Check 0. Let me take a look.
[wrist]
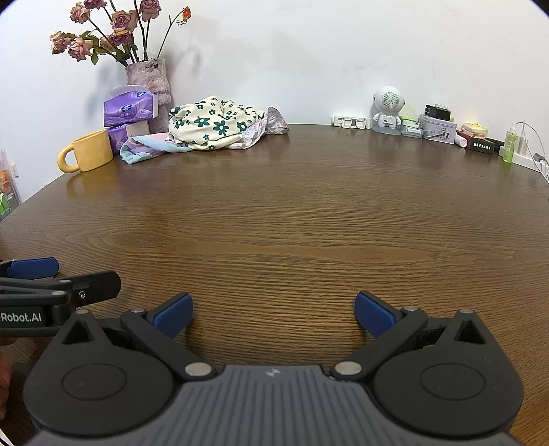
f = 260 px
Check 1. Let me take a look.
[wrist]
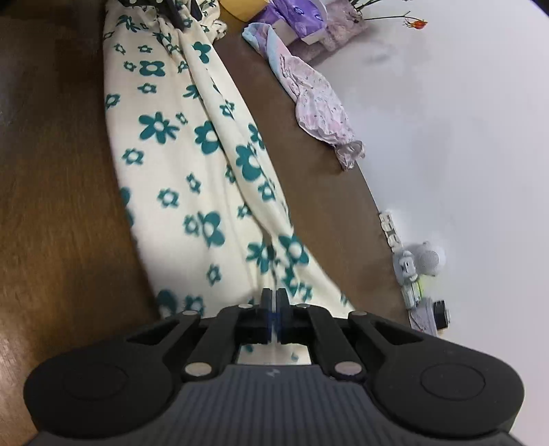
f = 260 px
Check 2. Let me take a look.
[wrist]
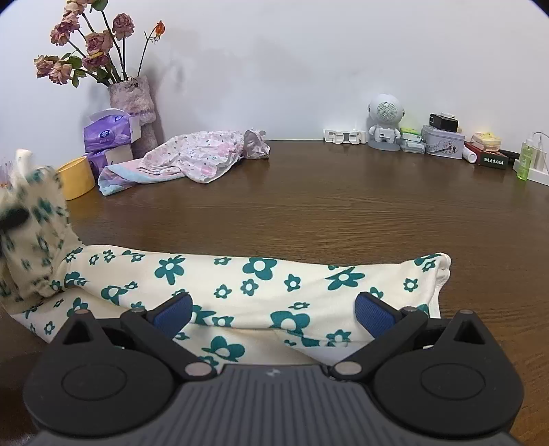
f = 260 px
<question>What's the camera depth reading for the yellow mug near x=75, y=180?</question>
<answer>44.4 cm.</answer>
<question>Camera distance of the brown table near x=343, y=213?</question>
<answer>30.7 cm.</answer>
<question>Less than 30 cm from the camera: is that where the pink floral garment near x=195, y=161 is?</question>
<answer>No.</answer>
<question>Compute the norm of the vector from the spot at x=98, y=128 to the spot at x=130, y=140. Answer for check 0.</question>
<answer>51.1 cm.</answer>
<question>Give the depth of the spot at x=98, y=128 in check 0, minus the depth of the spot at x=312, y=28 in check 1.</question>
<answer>31.6 cm.</answer>
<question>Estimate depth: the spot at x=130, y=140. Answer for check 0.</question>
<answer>46.3 cm.</answer>
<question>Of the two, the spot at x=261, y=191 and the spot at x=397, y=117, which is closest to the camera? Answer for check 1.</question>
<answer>The spot at x=261, y=191.</answer>
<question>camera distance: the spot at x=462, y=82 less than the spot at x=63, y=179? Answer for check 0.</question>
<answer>No.</answer>
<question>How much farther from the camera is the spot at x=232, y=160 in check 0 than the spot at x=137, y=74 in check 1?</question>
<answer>26.0 cm.</answer>
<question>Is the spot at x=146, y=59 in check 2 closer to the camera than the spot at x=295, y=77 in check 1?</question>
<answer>No.</answer>
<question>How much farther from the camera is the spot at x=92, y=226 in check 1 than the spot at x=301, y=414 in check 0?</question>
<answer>7.2 cm.</answer>
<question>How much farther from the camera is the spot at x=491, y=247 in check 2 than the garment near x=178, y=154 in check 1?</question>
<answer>7.3 cm.</answer>
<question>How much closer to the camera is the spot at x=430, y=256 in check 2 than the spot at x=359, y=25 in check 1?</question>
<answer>30.7 cm.</answer>
